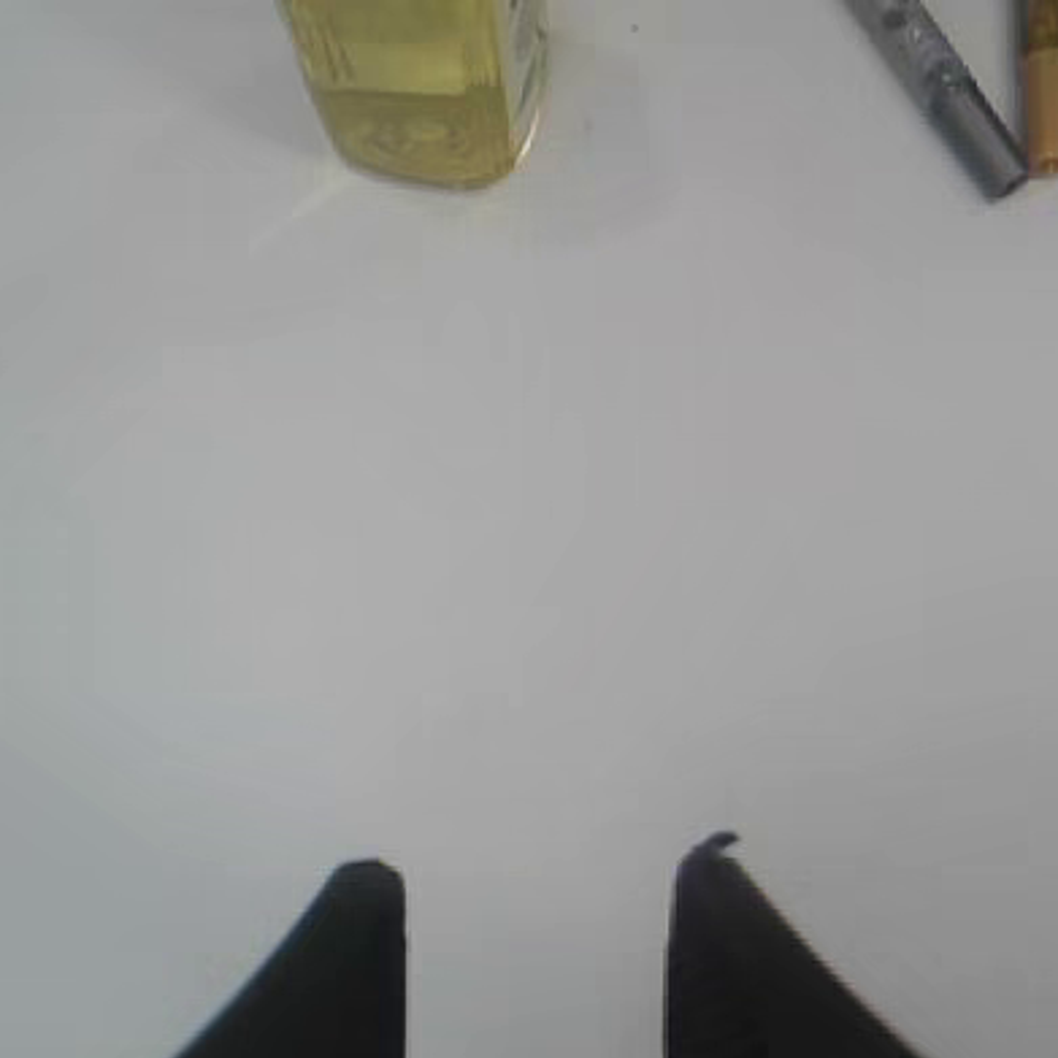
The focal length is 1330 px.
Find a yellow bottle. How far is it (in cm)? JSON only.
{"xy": [428, 87], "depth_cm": 35.0}
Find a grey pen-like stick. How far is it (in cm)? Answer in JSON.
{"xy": [926, 60], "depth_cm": 37.8}
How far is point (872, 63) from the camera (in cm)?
38.9
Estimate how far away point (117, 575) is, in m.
0.38
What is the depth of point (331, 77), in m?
0.35
